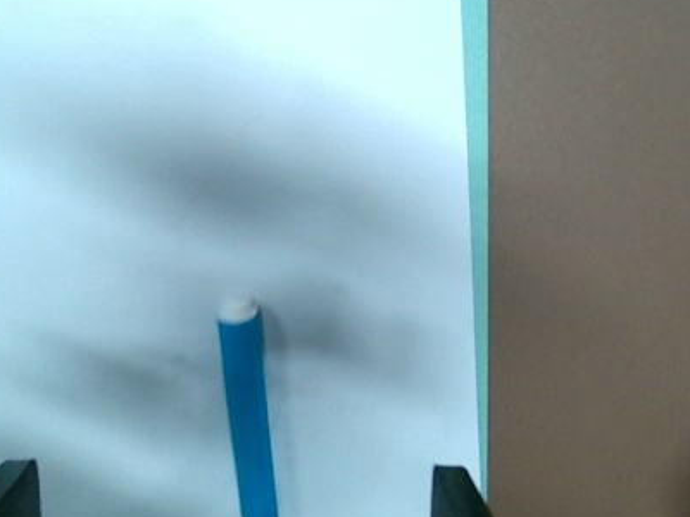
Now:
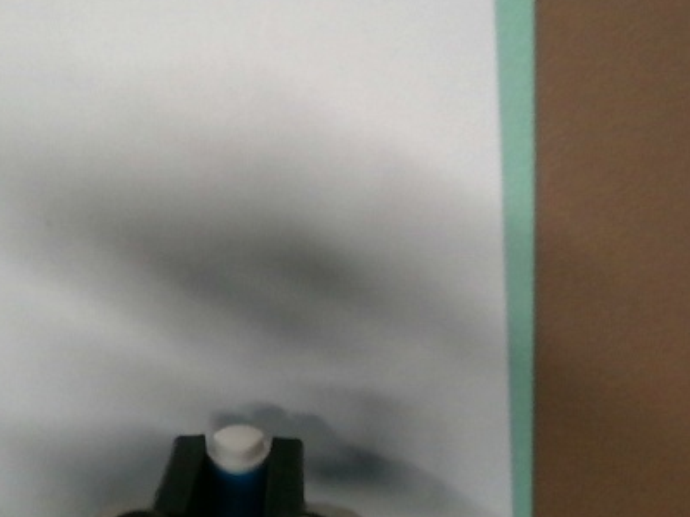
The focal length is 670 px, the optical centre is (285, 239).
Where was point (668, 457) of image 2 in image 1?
[586, 269]
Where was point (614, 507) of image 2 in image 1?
[546, 308]
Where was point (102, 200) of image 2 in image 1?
[158, 83]
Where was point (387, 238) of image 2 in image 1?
[376, 107]
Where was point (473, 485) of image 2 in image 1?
[442, 293]
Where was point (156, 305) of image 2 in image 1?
[202, 164]
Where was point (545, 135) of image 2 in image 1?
[496, 24]
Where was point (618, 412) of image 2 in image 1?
[549, 237]
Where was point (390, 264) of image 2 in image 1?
[379, 127]
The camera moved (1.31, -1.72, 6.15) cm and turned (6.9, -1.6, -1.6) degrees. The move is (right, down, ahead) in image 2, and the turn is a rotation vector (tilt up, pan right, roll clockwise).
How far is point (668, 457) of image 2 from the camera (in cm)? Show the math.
In image 1: (586, 269)
Lens distortion: small
With the camera's turn undone = (586, 269) rotated by (-6.9, 1.6, 1.6) degrees = (611, 361)
Shift in y = 361 - 457 = -96 px
Pixels from centre = 361 - 239 = 122 px
Depth = (focal length * move down - pixels from centre * move ahead) / shift = (670 * (-1.72) - 122 * 6.15) / (-96) = (-1152.4 - 750.3) / (-96) = -1902.7 / (-96) = 19.8 cm
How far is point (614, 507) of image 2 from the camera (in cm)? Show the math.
In image 1: (546, 308)
Lens distortion: small
With the camera's turn undone = (546, 308) rotated by (-6.9, 1.6, 1.6) degrees = (570, 400)
Shift in y = 400 - 507 = -107 px
Pixels from centre = 400 - 239 = 161 px
Depth = (focal length * move down - pixels from centre * move ahead) / shift = (670 * (-1.72) - 161 * 6.15) / (-107) = (-1152.4 - 990.15) / (-107) = -2142.55 / (-107) = 20.0 cm
